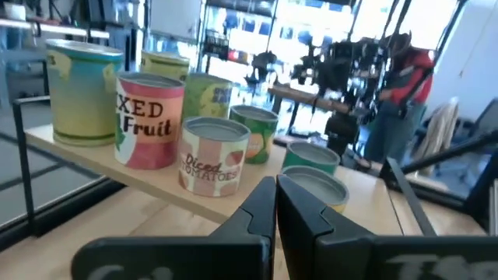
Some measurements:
> Before I do anything, I need to know how wide the tomato can located at (211, 156) is. Use m. Round it.
0.06
> Looking at this photo, what's the depth of the tomato can located at (211, 156)? Use m. Round it.
0.22
